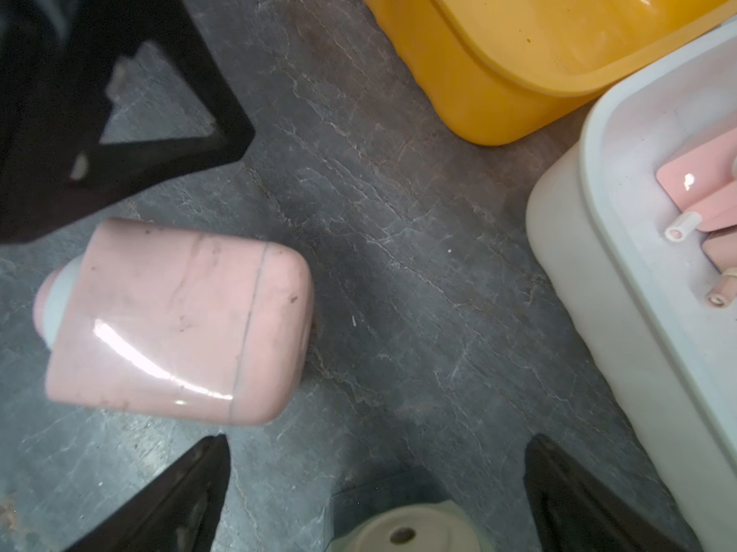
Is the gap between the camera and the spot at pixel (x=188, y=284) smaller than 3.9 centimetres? No.
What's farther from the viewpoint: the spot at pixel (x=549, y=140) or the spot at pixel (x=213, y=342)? spot at pixel (x=549, y=140)
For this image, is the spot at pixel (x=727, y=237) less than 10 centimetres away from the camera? No.
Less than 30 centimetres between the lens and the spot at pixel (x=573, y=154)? Yes.
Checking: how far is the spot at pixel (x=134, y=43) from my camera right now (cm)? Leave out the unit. 6.4
